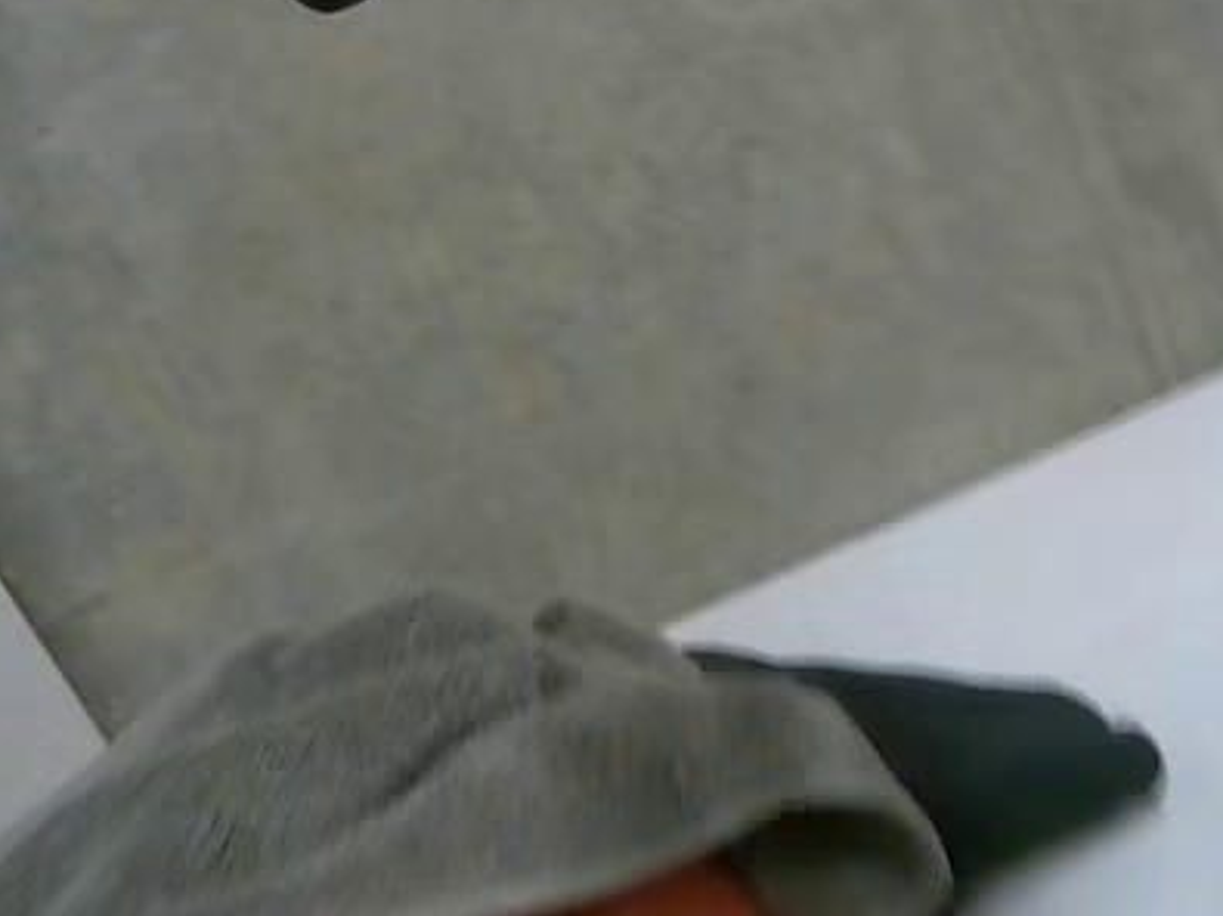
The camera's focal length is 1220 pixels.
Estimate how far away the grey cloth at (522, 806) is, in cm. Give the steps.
Actual size ≈ 20.0 cm
Edges: (47, 806), (914, 806)
Apparent size = 914 − 47 = 867 px
Distance = focal length × actual size / apparent size = 1220 × 20.0 / 867 = 28.1 cm
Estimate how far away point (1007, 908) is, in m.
0.357
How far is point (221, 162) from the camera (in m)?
0.556
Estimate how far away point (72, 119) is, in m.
0.544
